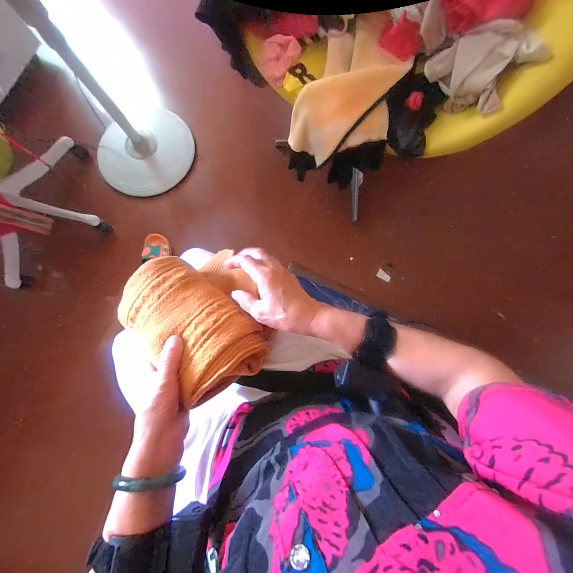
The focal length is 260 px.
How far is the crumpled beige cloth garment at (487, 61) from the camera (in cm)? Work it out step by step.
Opposite edges: (446, 110), (543, 41)
True size ≈ 21.7 cm
Size in pixels = √((543 - 446)² + (110 - 41)²) = 119 px
Distance = focal length · true size / size in pixels = 260 · 21.7 / 119 = 47.4 cm
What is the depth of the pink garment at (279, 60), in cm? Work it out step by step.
Opposite edges: (293, 37), (264, 79)
True size ≈ 11.0 cm
Size in pixels = √((293 - 264)² + (79 - 37)²) = 51 px
Distance = focal length · true size / size in pixels = 260 · 11.0 / 51 = 56.1 cm
